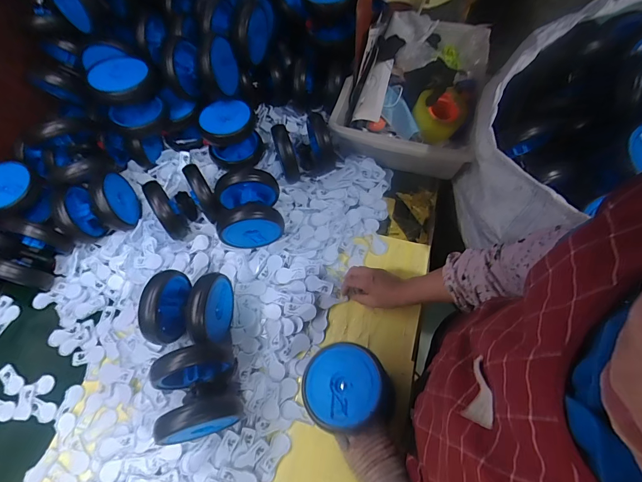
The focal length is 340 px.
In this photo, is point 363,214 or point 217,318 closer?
point 217,318

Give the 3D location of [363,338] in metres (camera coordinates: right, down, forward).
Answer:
(0.084, 0.192, 0.676)

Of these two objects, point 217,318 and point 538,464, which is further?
point 217,318

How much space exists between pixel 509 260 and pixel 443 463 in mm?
256

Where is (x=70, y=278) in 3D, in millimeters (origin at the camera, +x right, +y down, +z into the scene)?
(-563, 83, 768)

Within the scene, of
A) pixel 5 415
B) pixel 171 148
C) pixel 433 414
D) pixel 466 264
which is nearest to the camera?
pixel 433 414

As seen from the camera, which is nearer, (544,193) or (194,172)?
(544,193)

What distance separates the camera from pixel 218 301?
0.63 meters

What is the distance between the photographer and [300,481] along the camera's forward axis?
58.1cm

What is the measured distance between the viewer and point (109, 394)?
653 millimetres

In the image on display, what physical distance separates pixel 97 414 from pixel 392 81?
957 mm

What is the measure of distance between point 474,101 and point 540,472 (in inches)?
30.15

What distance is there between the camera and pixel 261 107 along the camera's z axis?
0.92m

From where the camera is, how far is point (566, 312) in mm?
251

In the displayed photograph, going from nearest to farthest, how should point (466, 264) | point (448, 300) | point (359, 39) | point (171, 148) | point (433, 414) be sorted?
point (433, 414), point (466, 264), point (448, 300), point (171, 148), point (359, 39)

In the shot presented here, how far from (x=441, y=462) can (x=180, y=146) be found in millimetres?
880

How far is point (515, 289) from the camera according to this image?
0.45 metres

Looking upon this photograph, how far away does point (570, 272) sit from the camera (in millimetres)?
267

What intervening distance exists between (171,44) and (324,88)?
0.35 meters

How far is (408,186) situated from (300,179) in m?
0.27

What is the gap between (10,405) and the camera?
0.66 m

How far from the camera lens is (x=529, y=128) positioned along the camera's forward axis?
23.47 inches

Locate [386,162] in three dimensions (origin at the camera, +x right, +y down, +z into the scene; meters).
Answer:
(0.155, -0.187, 0.810)
